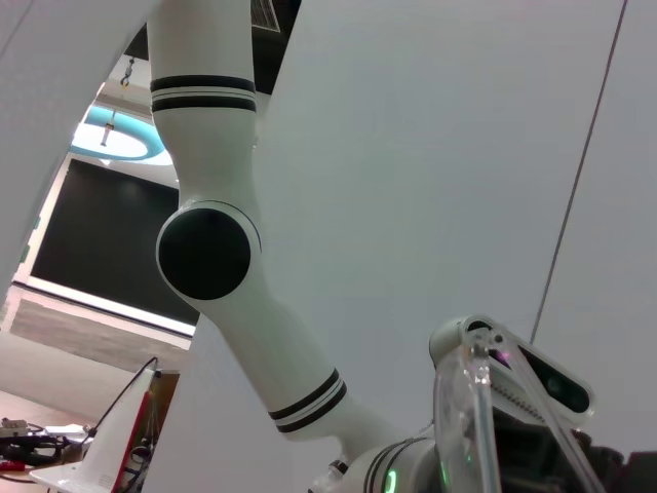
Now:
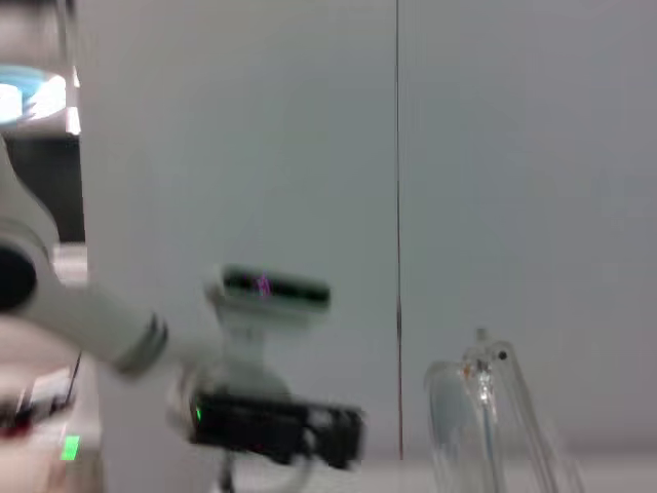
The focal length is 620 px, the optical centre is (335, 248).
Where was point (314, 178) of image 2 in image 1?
[444, 307]
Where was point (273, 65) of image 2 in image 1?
[439, 192]
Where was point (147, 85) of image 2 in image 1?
[317, 174]
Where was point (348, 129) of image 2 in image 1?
[492, 273]
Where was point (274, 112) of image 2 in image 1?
[426, 234]
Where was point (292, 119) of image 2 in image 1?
[440, 245]
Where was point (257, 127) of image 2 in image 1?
[404, 242]
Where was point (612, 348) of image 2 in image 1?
out of view
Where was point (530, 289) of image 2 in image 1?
out of view
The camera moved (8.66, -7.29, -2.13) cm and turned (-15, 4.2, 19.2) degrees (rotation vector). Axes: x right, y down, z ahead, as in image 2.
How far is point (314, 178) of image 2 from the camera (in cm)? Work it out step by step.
Match in image 1: (444, 307)
Lens distortion: small
Corrected for the turn = (444, 307) rotated by (15, -4.2, -19.2) degrees = (386, 115)
Disparity in x = 386 − 314 = 72 px
Pixels from centre = 386 − 335 = 51 px
Depth = (focal length × move right − pixels from centre × move ahead) / disparity = (620 × 8.66 − 51 × (-2.13)) / 72 = (5369.2 − (-108.63)) / 72 = 5477.83 / 72 = 76.1 cm
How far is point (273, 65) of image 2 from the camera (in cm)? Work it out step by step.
Match in image 1: (439, 192)
Lens distortion: small
Corrected for the turn = (439, 192) rotated by (15, -4.2, -19.2) degrees = (345, -2)
Disparity in x = 345 − 273 = 72 px
Pixels from centre = 345 − 335 = 10 px
Depth = (focal length × move right − pixels from centre × move ahead) / disparity = (620 × 8.66 − 10 × (-2.13)) / 72 = (5369.2 − (-21.3)) / 72 = 5390.5 / 72 = 74.9 cm
